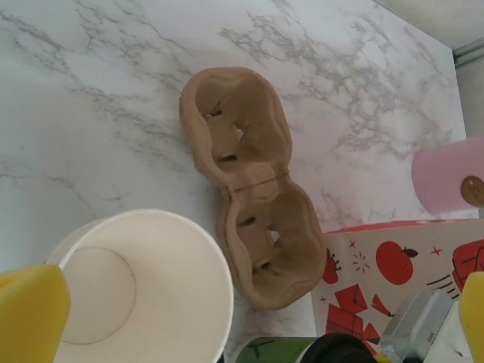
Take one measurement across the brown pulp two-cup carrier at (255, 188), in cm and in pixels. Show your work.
Real size ≈ 21.4 cm
Opposite edges: (217, 68), (292, 302)
Apparent size = √((292 − 217)² + (302 − 68)²) = 246 px
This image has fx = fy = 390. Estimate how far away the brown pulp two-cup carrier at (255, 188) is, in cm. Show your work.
Depth = focal length × real size ÷ apparent size = 390 × 21.4 ÷ 246 = 33.9 cm
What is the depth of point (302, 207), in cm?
37.4
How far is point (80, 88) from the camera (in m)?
0.319
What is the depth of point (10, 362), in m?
0.076
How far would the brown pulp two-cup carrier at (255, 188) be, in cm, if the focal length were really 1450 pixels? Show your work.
Depth = focal length × real size ÷ apparent size = 1450 × 21.4 ÷ 246 = 126.1 cm
